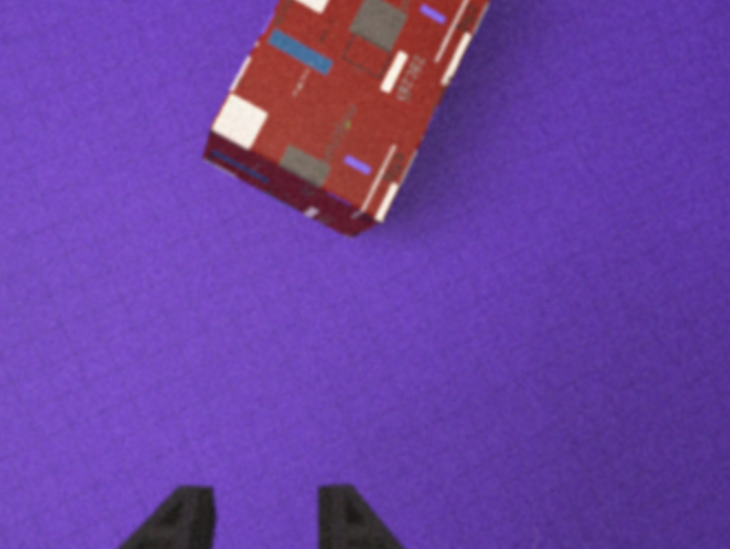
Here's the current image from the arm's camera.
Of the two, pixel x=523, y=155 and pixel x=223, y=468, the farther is pixel x=523, y=155.
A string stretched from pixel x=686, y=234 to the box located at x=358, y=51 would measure 6.2 inches.
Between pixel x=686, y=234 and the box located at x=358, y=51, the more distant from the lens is pixel x=686, y=234.
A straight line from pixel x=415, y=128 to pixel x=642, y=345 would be 5.2 inches long.
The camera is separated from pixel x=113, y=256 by 10.1 inches.
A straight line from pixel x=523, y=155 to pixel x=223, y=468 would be 6.3 inches long.
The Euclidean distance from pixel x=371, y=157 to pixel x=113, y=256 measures 3.7 inches.
